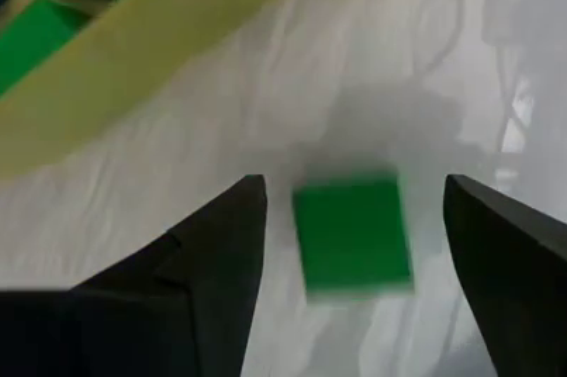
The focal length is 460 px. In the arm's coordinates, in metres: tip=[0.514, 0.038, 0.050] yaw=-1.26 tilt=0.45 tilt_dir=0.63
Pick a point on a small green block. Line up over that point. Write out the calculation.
Small green block: pixel (348, 232)
Spot straight below the gripper: (353, 195)
Error right in the picture: about -0.001 m
Error up in the picture: about -0.010 m
Picture right, in the arm's axes = (cos(yaw), sin(yaw)) = (cos(-1.26), sin(-1.26)) = (0.306, -0.952)
Picture up, in the arm's axes = (-sin(yaw), cos(yaw)) = (0.952, 0.306)
Move = error right * picture right + error up * picture up = -0.001 * (0.306, -0.952) + (-0.010) * (0.952, 0.306) = (-0.010, -0.002) m
Goal = tip + move = (0.514, 0.038) + (-0.010, -0.002) = (0.504, 0.036) m
Distance to move = sqrt((-0.010)^2 + (-0.002)^2) = 0.010 m
Lined up before the move (within 0.02 m)? 0.010 < 0.02, so yes
